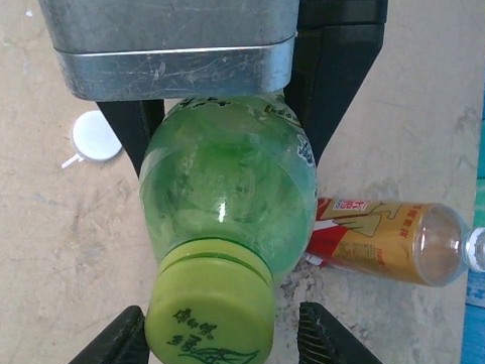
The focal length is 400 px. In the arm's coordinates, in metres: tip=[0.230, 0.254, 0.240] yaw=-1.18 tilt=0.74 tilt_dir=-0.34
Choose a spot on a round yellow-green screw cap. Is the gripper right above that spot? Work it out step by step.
Round yellow-green screw cap: at (210, 329)
Where the gripper would land: (224, 324)
Gap right in the image ≈ -0.007 m
Gap up in the image ≈ 0.002 m
Image right, in the arm's axes = (cos(yaw), sin(yaw)) = (cos(-1.18), sin(-1.18)) = (0.381, -0.925)
Image up, in the arm's axes = (-sin(yaw), cos(yaw)) = (0.925, 0.381)
Move = gap right × image right + gap up × image up = -0.007 × (0.381, -0.925) + 0.002 × (0.925, 0.381) = (-0.001, 0.007) m
New position = tip + move = (0.230, 0.254) + (-0.001, 0.007) = (0.229, 0.261) m
Distance to move = √((-0.001)² + 0.007²) = 0.007 m
Lined up (within 0.02 m)? 0.007 < 0.02, so yes
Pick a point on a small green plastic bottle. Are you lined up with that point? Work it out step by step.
Small green plastic bottle: at (228, 178)
Where the gripper would land: (224, 324)
Gap right in the image ≈ 0.006 m
Gap up in the image ≈ 0.036 m
Image right, in the arm's axes = (cos(yaw), sin(yaw)) = (cos(-1.18), sin(-1.18)) = (0.381, -0.925)
Image up, in the arm's axes = (-sin(yaw), cos(yaw)) = (0.925, 0.381)
Move = gap right × image right + gap up × image up = 0.006 × (0.381, -0.925) + 0.036 × (0.925, 0.381) = (0.036, 0.008) m
New position = tip + move = (0.230, 0.254) + (0.036, 0.008) = (0.266, 0.262) m
Distance to move = √(0.036² + 0.008²) = 0.037 m
Lined up (within 0.02 m)? 0.037 ≥ 0.02, so no
